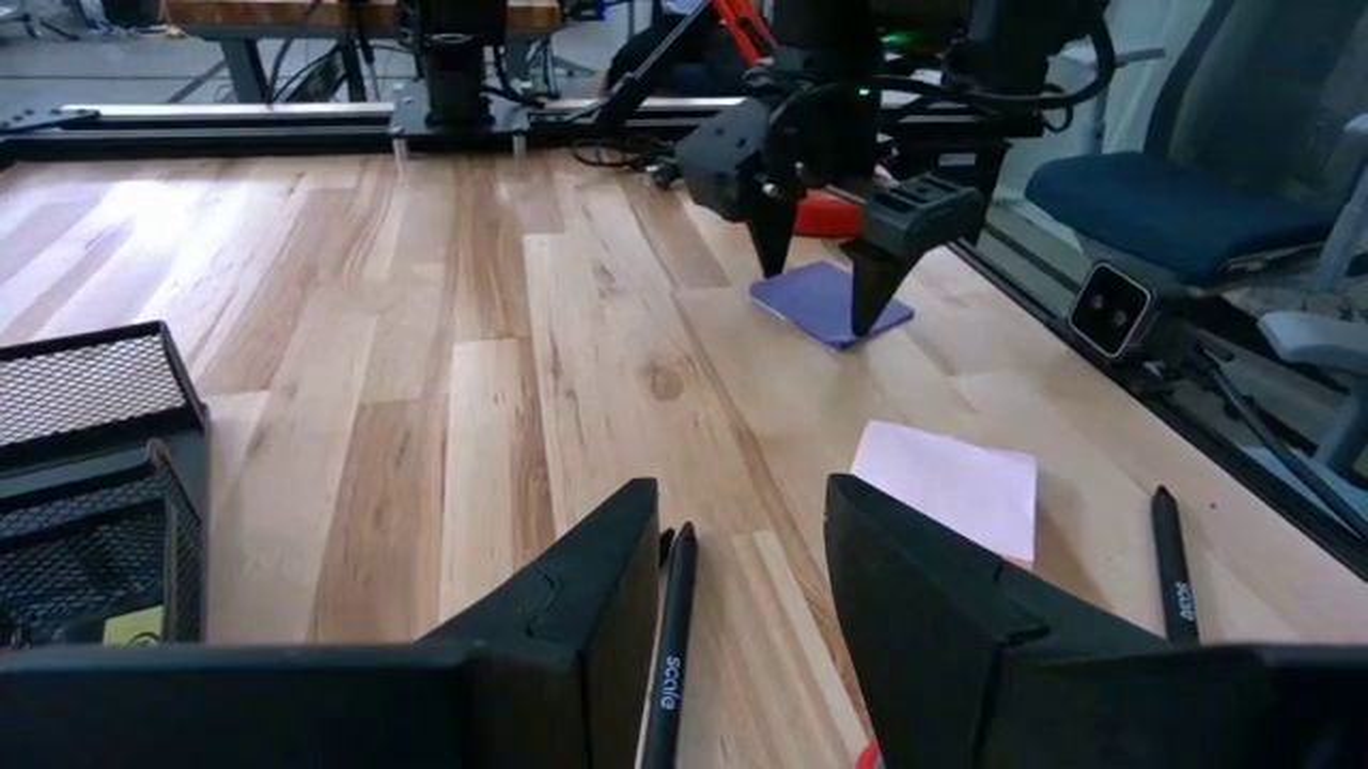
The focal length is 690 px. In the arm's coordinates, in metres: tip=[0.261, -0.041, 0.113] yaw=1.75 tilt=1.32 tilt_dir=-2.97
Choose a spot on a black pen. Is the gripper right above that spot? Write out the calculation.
Black pen: pixel (1176, 586)
Where the gripper would land: below the picture
Gap right in the picture ~ 0.188 m
Gap up in the picture ~ 0.101 m
Picture right, in the arm's axes = (cos(yaw), sin(yaw)) = (cos(1.75), sin(1.75)) = (-0.178, 0.984)
Picture up, in the arm's axes = (-sin(yaw), cos(yaw)) = (-0.984, -0.178)
Move = gap right * picture right + gap up * picture up = 0.188 * (-0.178, 0.984) + 0.101 * (-0.984, -0.178) = (-0.133, 0.167) m
Target = tip + move = (0.261, -0.041) + (-0.133, 0.167) = (0.128, 0.126) m
Length of the move = sqrt((-0.133)**2 + 0.167**2) = 0.213 m
Lined up (within 0.02 m)? 0.213 >= 0.02, so no
